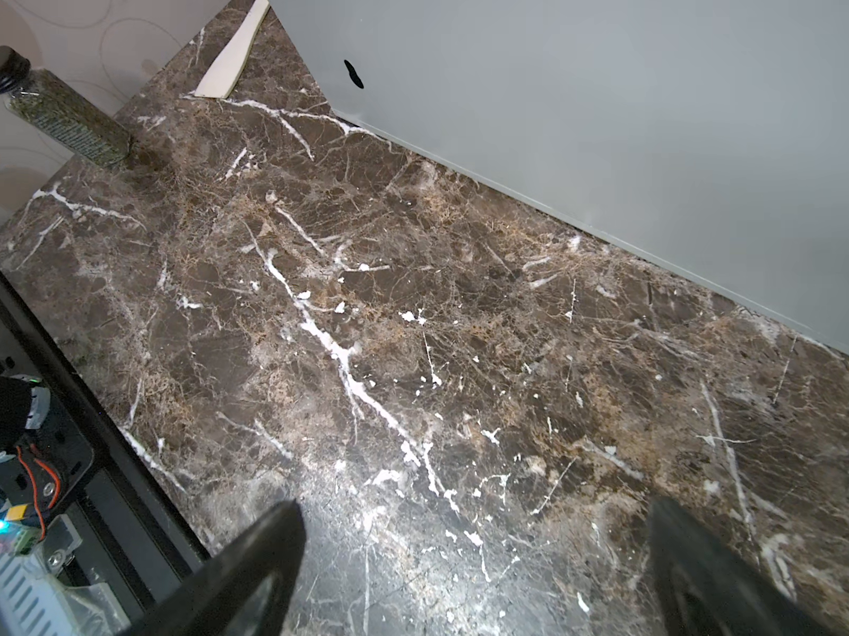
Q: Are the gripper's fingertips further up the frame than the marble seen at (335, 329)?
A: No
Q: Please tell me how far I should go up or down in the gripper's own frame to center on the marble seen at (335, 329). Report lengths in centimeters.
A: Down by 6.0 cm
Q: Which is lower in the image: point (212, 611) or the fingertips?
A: Point (212, 611)
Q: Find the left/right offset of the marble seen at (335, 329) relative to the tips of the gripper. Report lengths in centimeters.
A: Left by 11.5 cm
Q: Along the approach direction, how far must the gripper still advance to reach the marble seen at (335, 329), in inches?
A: 8.0 in
